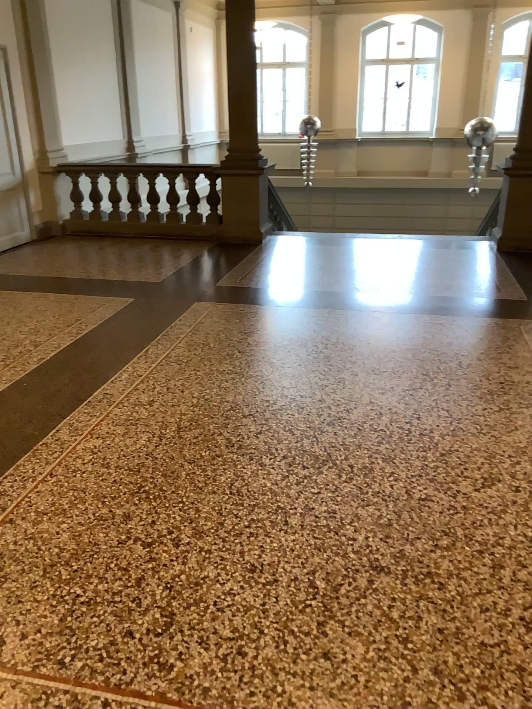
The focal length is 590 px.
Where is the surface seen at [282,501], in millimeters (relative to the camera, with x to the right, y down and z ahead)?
(73, 635, 2416)

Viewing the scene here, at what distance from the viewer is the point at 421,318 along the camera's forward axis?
4.50 meters

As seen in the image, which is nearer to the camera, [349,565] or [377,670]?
[377,670]

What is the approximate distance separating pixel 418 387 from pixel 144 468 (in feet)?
5.39

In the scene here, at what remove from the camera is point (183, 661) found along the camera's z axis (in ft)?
5.57

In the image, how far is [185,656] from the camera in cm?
172

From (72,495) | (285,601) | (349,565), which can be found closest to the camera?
(285,601)

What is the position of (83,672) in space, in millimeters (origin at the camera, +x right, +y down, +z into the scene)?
(-517, 929, 1674)

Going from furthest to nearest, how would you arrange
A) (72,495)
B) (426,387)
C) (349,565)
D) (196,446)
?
(426,387) > (196,446) > (72,495) > (349,565)

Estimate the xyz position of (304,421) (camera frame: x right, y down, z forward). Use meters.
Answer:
(0.21, 0.38, 3.04)

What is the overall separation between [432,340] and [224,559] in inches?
98.7

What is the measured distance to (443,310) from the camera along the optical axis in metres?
4.67

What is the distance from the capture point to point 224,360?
3793 millimetres

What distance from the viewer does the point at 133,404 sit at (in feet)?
10.6

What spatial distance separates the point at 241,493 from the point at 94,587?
2.34ft

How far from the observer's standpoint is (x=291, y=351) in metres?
3.92

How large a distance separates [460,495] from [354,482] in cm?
43

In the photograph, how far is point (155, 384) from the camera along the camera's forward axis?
3.45 metres

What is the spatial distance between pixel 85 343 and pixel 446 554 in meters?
2.85

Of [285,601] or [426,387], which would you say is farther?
[426,387]

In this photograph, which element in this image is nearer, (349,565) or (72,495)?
(349,565)

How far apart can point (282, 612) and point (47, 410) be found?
1.88 meters

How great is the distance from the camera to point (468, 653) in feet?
5.65
